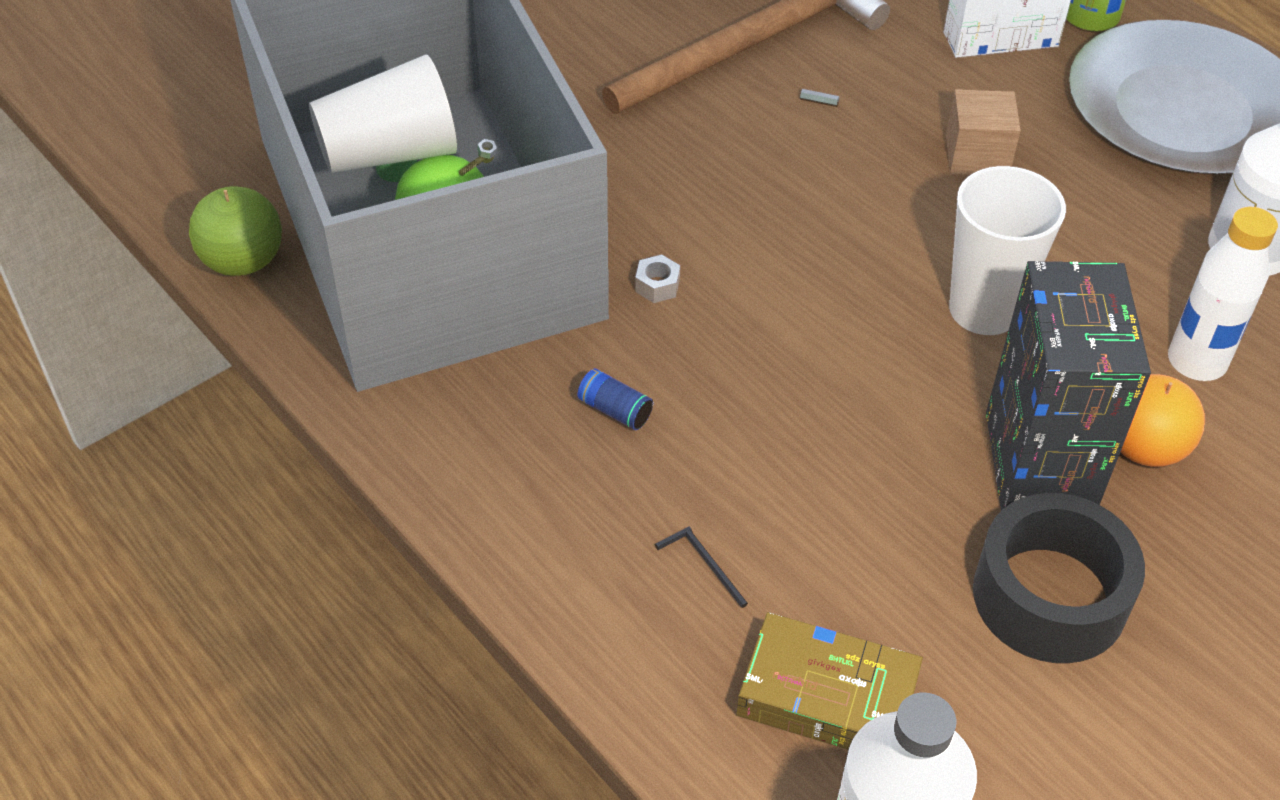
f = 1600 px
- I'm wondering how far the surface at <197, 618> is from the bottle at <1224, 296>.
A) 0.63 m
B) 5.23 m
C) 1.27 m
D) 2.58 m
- C
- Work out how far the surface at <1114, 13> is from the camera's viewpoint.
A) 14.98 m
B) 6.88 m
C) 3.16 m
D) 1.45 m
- D
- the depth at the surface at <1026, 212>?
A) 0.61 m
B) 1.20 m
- B
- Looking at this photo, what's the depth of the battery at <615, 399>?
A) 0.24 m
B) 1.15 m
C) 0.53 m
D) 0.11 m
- B
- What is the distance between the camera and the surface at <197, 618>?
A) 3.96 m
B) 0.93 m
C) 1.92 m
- C
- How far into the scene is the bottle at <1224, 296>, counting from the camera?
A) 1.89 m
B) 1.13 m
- B
